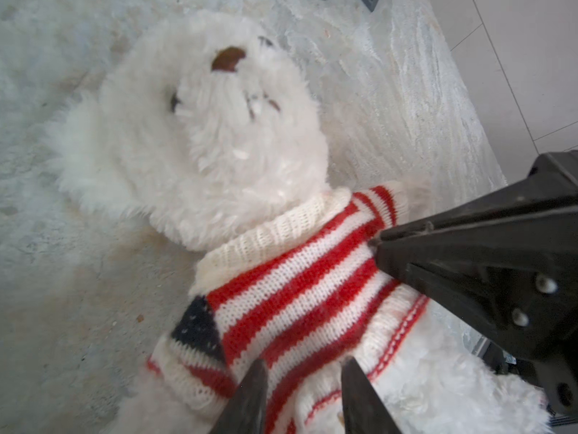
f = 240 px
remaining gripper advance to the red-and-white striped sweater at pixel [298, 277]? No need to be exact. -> 25 mm
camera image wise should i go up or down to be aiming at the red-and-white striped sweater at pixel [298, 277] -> Up
